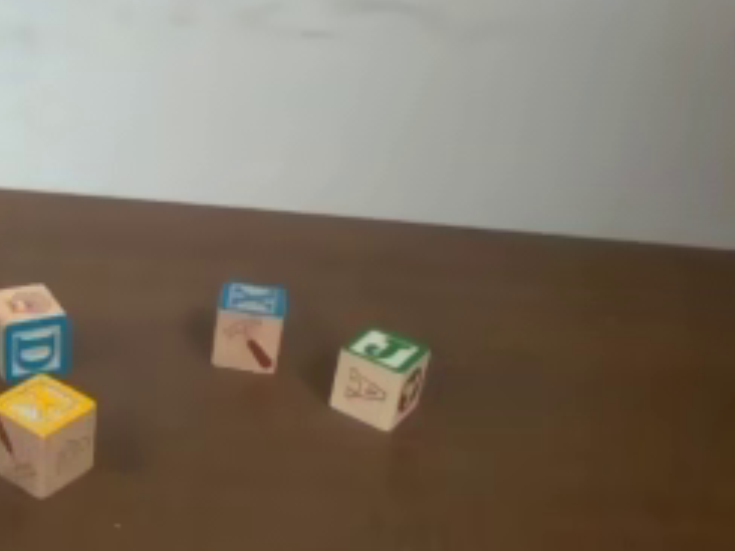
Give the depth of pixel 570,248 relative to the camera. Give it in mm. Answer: 659 mm
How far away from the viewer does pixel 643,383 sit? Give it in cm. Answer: 51.9 cm
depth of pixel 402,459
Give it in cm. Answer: 42.2 cm
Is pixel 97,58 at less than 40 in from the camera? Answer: yep
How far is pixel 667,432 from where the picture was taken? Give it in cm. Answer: 48.4 cm
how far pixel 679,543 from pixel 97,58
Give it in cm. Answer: 39.8 cm
